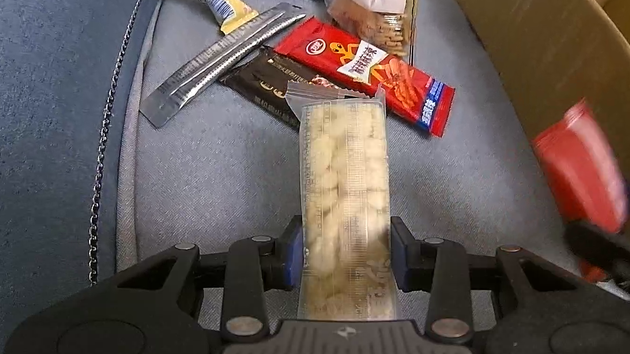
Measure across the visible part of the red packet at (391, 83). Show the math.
Real span: about 14.8 cm
Edge pixels: (292, 30), (448, 113)
Span in the image = sqrt((448 - 292)^2 + (113 - 30)^2) = 177 px
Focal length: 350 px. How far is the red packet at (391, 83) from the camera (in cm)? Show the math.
Depth = focal length * real span / span in the image = 350 * 14.8 / 177 = 29.3 cm
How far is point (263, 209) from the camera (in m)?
0.210
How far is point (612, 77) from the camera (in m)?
0.193
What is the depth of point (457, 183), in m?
0.256
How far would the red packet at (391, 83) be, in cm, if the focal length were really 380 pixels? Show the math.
Depth = focal length * real span / span in the image = 380 * 14.8 / 177 = 31.8 cm
